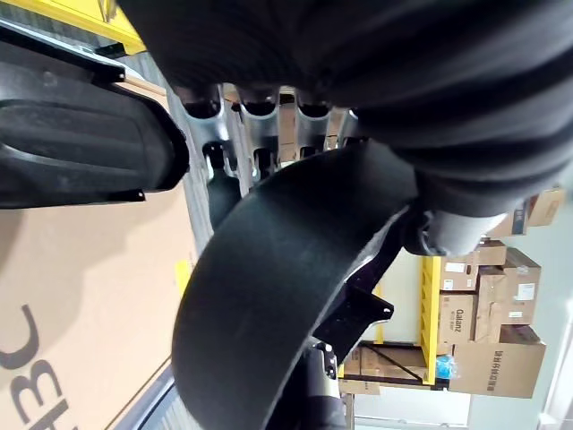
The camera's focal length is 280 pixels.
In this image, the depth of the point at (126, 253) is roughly 0.32 metres.
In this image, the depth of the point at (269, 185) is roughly 0.11 metres.
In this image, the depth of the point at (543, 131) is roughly 0.06 metres.
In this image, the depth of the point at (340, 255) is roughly 0.10 metres.
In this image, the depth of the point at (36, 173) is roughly 0.20 metres.
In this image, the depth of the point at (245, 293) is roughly 0.10 metres.
